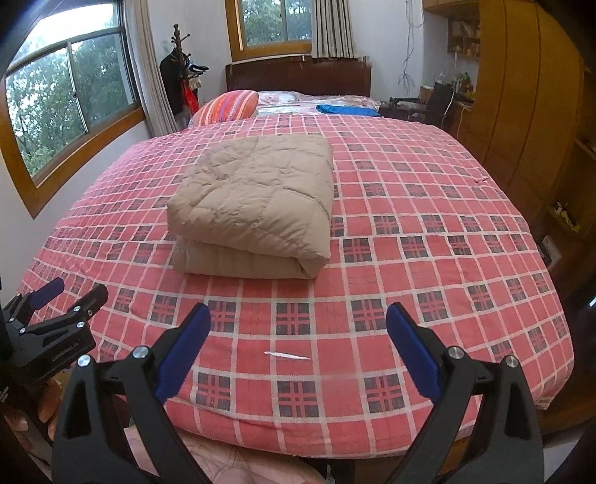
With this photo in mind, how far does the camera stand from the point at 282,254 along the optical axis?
26.5 centimetres

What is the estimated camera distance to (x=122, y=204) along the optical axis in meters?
0.47

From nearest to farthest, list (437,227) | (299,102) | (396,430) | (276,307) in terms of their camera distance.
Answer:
1. (396,430)
2. (276,307)
3. (437,227)
4. (299,102)

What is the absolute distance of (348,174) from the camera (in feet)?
1.51

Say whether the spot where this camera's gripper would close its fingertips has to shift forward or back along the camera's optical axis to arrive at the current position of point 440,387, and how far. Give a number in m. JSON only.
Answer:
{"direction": "back", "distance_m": 0.073}

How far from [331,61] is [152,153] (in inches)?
93.20

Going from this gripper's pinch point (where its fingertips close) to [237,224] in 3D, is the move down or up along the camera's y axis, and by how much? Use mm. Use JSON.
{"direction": "up", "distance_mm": 60}

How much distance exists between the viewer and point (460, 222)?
0.35m

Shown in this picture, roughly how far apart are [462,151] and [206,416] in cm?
87.6

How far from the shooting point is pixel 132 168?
635 millimetres

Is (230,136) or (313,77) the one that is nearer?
(230,136)

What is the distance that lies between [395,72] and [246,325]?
3059 millimetres

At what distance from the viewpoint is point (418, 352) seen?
0.248ft

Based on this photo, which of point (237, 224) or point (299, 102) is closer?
point (237, 224)

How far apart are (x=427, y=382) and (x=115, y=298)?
42.5 centimetres

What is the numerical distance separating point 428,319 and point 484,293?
0.12 meters

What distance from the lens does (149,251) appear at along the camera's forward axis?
358 millimetres

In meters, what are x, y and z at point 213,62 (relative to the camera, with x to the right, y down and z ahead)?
(-1.046, -2.284, 2.030)

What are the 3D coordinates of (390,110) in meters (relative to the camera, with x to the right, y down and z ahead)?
(0.987, -1.436, 1.984)

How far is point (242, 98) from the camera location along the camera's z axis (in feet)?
4.78

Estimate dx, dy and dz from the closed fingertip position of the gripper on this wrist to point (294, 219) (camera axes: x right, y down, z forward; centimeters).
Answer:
(-0.5, -6.6, 12.9)

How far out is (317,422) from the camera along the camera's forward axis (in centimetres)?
18.3

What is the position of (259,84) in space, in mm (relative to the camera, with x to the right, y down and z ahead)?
(-464, -1946, 2242)

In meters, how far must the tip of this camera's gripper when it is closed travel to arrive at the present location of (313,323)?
0.15

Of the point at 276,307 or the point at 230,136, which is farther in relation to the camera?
the point at 230,136

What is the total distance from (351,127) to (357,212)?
421 mm

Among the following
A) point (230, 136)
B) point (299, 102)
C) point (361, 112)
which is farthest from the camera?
point (299, 102)
